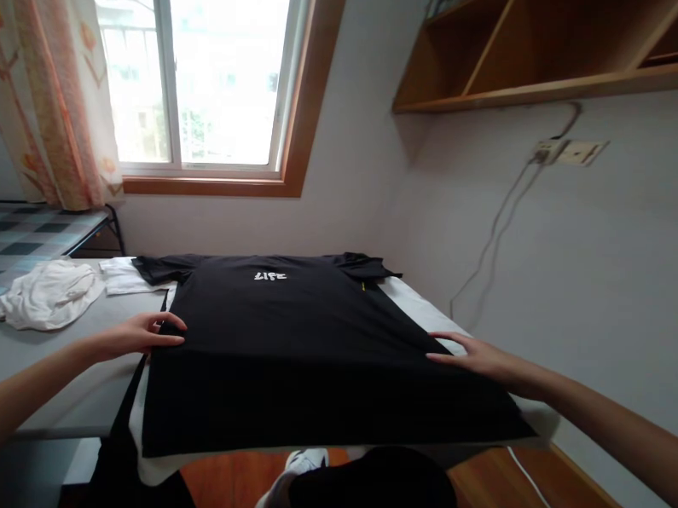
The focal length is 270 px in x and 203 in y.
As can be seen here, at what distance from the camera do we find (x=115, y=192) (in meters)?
1.004

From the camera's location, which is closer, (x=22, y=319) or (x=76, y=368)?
(x=76, y=368)

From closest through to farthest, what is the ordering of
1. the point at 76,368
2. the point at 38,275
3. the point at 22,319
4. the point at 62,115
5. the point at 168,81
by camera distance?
the point at 76,368 → the point at 22,319 → the point at 38,275 → the point at 62,115 → the point at 168,81

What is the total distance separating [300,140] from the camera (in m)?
1.211

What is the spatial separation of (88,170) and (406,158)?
4.690ft

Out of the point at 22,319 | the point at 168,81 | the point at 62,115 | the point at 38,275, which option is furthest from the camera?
the point at 168,81

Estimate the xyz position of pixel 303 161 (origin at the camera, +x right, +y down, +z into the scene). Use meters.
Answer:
(-0.160, -0.565, 1.266)

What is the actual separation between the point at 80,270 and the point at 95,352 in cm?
34.8

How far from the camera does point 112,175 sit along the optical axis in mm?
955

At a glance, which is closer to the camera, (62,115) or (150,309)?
(150,309)

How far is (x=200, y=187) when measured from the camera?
116.1 cm

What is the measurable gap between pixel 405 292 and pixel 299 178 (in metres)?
0.919

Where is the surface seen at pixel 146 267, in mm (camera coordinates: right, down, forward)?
(-431, 45, 523)

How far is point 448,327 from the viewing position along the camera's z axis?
0.588 metres

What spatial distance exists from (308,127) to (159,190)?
0.769 meters

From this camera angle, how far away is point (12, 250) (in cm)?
57.2

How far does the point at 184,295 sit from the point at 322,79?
1199 mm

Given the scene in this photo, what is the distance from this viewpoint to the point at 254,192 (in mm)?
1278

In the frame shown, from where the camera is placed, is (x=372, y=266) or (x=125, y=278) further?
(x=372, y=266)

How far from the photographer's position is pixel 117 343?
259mm

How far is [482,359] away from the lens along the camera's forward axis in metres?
0.445

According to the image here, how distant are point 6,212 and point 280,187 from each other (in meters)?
1.273

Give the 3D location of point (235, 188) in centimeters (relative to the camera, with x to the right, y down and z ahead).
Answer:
(-47.9, -42.4, 123.9)
